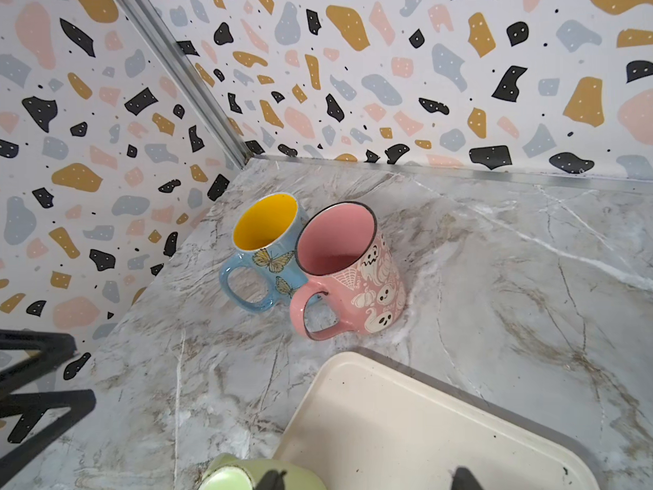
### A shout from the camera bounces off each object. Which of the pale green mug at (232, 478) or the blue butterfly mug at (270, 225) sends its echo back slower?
the blue butterfly mug

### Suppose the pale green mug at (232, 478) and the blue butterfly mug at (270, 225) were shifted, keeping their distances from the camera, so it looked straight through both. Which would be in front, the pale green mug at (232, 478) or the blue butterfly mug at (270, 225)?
the pale green mug

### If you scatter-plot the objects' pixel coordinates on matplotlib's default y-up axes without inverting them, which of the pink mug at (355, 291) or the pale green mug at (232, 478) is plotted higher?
the pale green mug

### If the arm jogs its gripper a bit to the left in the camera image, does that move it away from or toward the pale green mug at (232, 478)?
toward

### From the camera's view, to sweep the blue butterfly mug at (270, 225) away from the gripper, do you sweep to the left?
yes

